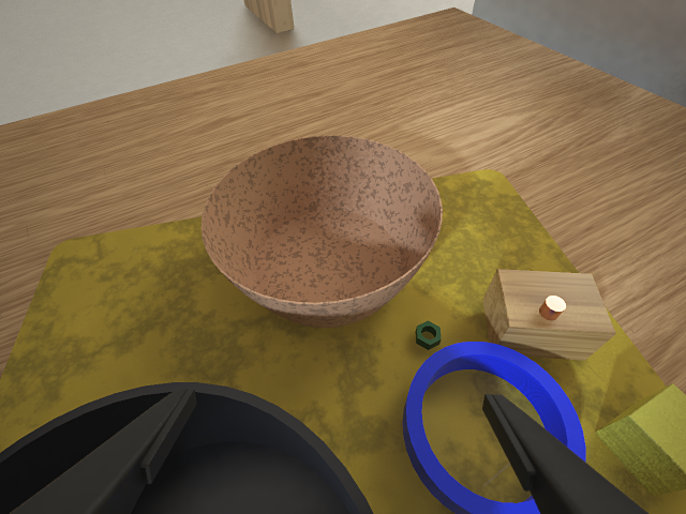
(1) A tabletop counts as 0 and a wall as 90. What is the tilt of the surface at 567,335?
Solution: 89 deg
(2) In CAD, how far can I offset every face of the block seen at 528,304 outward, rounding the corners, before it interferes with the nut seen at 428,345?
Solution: 1.4 inches
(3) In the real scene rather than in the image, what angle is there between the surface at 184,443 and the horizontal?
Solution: 87 deg
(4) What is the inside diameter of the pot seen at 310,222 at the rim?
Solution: 6.3 inches
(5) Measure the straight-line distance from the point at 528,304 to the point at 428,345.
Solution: 2.7 inches
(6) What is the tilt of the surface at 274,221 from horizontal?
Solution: 68 deg
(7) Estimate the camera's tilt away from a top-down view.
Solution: 39 deg
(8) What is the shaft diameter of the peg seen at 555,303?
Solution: 0.4 inches
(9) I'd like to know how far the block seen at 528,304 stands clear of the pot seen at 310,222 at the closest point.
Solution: 1.9 inches
